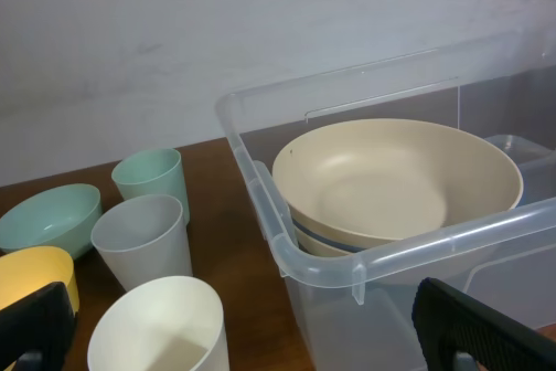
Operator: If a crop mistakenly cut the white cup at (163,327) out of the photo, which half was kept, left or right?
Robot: Right.
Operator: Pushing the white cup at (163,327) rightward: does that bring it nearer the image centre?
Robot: Yes.
